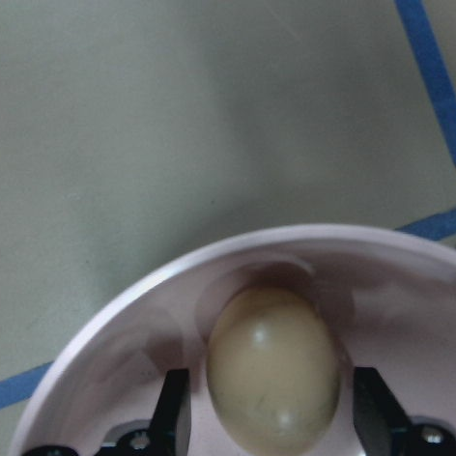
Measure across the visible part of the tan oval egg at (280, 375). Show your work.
Actual span ≈ 4.5 cm
Opposite edges: (207, 354), (339, 393)
Apparent span = √((339 - 207)² + (393 - 354)²) = 138 px
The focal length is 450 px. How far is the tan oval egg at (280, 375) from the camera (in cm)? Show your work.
Distance from the camera = focal length · actual span / apparent span = 450 · 4.5 / 138 = 14.7 cm
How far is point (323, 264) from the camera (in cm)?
16.5
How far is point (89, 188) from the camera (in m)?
0.17
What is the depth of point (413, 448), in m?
0.10
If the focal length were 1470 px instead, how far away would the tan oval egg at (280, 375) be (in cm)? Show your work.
Distance from the camera = focal length · actual span / apparent span = 1470 · 4.5 / 138 = 47.9 cm
